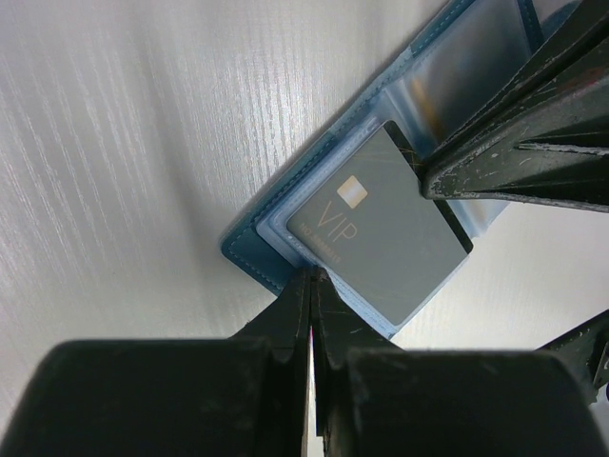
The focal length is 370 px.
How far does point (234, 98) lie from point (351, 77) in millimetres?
43

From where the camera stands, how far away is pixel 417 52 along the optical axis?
0.136 m

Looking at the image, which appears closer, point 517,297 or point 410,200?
point 410,200

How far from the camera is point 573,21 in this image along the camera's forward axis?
12.1cm

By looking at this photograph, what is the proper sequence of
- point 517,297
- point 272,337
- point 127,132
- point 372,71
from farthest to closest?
point 517,297
point 372,71
point 127,132
point 272,337

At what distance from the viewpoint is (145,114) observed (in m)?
0.106

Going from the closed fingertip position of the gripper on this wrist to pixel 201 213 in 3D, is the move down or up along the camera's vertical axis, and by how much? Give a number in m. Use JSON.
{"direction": "up", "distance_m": 0.024}

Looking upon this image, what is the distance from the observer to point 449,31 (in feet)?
0.453

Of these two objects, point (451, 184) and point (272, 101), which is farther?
point (451, 184)

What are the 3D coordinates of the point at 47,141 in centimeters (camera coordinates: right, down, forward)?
(-7.0, -2.3, 9.8)

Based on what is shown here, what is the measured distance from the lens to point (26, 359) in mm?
116

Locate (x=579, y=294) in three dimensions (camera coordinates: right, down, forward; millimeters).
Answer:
(206, 50, 281)

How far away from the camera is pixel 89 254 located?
11.3 centimetres

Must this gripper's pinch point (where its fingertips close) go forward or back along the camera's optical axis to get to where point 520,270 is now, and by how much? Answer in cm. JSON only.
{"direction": "forward", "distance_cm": 8.0}

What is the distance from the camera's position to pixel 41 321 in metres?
0.114

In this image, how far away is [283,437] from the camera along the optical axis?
61 mm

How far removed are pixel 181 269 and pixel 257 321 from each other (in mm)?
50

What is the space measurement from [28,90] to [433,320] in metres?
0.199

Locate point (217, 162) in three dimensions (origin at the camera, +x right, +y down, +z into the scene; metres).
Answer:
(-0.030, -0.022, 0.120)

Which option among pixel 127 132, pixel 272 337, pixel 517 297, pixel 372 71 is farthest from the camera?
pixel 517 297

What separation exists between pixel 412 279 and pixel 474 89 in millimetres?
84

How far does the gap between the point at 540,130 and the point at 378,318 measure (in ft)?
0.319

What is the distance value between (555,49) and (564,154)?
3.5 cm

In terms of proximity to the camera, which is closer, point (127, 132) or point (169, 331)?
point (127, 132)

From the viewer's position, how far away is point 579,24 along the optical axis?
0.392ft

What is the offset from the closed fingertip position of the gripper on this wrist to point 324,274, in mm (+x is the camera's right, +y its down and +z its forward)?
(4, -3, -15)

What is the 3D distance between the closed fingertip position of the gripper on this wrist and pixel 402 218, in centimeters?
4.4
